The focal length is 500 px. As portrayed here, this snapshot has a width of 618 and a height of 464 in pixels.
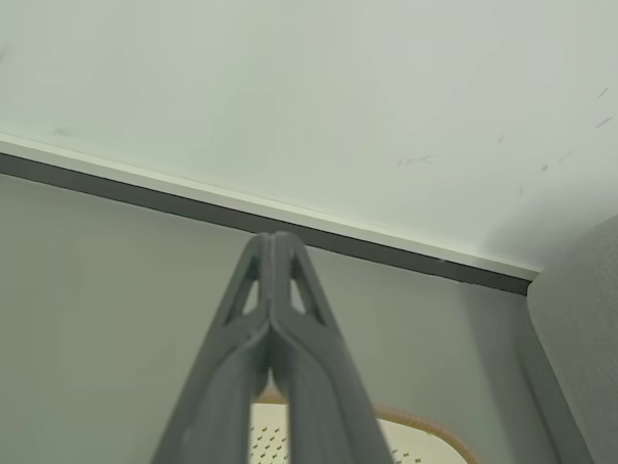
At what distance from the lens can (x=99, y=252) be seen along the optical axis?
0.67 meters

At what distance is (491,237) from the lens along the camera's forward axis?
824mm

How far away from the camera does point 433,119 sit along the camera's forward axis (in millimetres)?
680

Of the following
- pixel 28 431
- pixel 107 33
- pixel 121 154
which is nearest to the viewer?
pixel 28 431

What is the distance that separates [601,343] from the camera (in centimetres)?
60.4

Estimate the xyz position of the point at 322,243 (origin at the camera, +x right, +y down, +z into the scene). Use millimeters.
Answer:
(22, 19, 805)

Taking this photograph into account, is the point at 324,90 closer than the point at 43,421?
No

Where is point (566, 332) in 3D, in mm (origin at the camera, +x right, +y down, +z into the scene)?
(328, 129, 652)

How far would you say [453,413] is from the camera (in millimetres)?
690

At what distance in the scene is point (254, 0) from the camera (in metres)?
0.57

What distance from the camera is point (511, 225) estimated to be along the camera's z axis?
811 mm

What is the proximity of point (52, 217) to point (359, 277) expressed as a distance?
0.48 m

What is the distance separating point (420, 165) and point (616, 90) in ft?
0.86

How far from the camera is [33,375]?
0.52m

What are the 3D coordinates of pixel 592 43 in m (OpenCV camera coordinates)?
(0.347, -0.231, 0.623)

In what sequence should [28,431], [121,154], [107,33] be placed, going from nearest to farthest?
[28,431]
[107,33]
[121,154]

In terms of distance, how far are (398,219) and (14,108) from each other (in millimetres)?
580

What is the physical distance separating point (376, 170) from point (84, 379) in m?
0.47

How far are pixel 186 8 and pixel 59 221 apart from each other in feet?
1.13

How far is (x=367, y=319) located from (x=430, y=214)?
191mm

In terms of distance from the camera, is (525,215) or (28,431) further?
(525,215)

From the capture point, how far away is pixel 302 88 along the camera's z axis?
64.2 centimetres

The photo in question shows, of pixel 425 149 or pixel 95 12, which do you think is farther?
pixel 425 149
